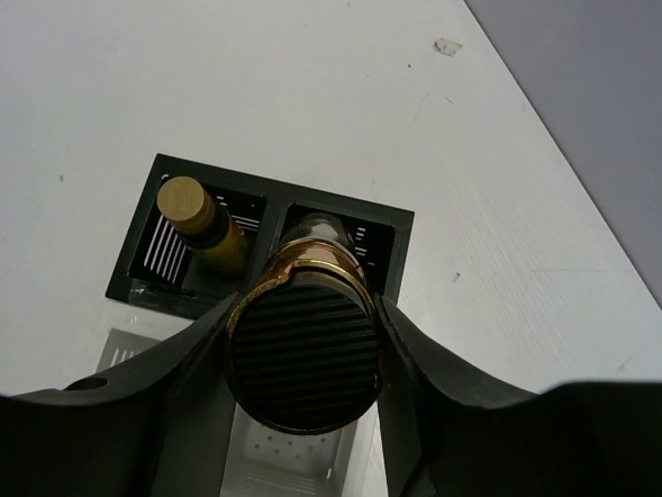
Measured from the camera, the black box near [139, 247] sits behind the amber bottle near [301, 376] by 0.183 metres.
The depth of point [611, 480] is 0.030 metres.
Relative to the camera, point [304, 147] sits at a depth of 0.462 metres.
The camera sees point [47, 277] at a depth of 0.415 metres.
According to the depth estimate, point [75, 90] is 0.473 metres from the camera.
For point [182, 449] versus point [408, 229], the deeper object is point [408, 229].
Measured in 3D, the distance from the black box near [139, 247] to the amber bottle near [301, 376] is 0.223 metres.
